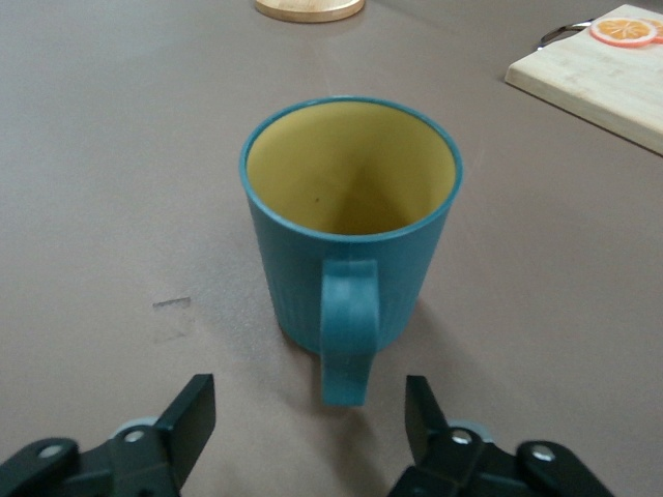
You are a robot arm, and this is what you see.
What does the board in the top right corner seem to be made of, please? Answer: It seems to be made of light-coloured wood.
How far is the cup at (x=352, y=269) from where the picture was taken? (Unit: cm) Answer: 12.7 centimetres
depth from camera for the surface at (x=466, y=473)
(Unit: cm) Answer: 9.3 centimetres
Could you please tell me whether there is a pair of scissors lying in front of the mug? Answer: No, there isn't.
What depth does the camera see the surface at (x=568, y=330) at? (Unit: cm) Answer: 21.3 centimetres
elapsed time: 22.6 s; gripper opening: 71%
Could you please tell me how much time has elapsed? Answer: The elapsed time is 22.6 s.
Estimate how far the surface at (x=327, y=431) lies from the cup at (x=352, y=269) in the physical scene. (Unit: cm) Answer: 9.1 centimetres
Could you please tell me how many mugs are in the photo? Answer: Just one.
